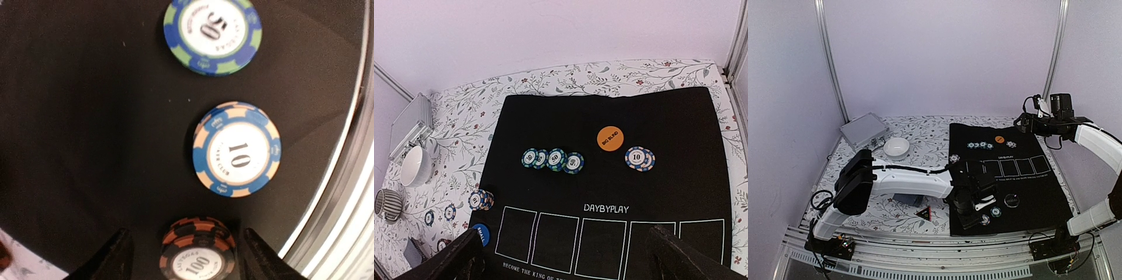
<question>How much deeper does pixel (559, 22) sit in the image than pixel (707, 130)? Give it in cm. Tell me briefly.</question>
<answer>Something like 9.5 cm.</answer>
<question>Q: distance between pixel (494, 235) and the orange button at (610, 139)? Give it in cm. Tell me briefly.</question>
<answer>They're about 28.4 cm apart.</answer>
<question>Camera distance of the orange button at (610, 139)? Give it in cm. Tell me briefly.</question>
<answer>Somewhere near 35.0 cm.</answer>
